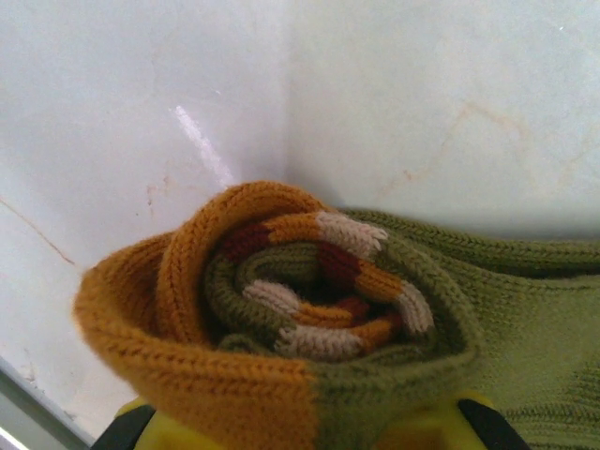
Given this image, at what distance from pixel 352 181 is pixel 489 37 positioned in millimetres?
34

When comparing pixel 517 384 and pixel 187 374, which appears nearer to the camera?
pixel 187 374

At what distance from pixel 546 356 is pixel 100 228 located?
0.109m

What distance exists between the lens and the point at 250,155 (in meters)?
0.076

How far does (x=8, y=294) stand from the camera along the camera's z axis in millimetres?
107

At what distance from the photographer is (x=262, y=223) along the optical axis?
7.0 centimetres

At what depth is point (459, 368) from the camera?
6.2cm

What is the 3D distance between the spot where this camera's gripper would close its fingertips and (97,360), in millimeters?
67

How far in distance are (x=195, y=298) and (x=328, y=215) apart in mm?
29

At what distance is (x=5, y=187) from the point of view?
9.0 cm

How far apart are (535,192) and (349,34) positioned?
0.150 feet

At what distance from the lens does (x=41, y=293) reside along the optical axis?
0.104m

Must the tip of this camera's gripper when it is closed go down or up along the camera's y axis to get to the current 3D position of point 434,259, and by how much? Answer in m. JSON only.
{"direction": "up", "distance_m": 0.028}

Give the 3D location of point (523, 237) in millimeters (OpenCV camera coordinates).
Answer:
(45, 3, 74)

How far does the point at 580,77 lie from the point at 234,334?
73mm

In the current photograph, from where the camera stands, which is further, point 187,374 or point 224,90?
point 224,90

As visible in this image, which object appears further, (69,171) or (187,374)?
(69,171)

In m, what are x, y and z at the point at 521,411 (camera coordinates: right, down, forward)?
(0.056, 0.047, 0.092)

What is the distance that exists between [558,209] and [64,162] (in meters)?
0.106

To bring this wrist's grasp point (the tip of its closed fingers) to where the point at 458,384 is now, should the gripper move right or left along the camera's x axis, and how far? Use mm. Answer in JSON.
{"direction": "right", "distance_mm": 25}

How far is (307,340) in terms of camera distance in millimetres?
65

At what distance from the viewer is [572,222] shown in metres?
0.071

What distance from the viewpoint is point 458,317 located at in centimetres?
6.7

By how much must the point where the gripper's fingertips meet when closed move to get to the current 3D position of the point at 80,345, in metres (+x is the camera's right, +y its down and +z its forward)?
(-0.068, 0.002, 0.017)

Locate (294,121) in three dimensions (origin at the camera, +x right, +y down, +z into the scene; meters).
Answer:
(-0.001, -0.020, 0.072)
